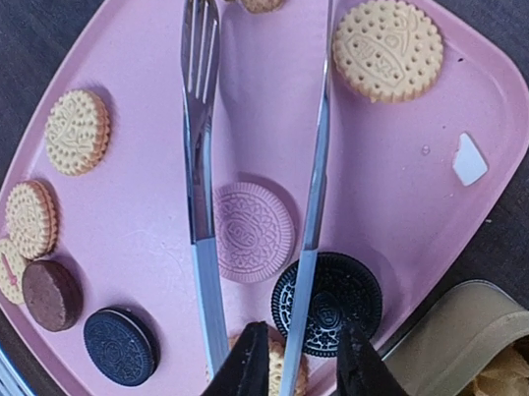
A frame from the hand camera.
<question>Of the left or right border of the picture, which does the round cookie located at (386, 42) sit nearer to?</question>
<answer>Right</answer>
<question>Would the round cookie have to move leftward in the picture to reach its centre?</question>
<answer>Yes</answer>
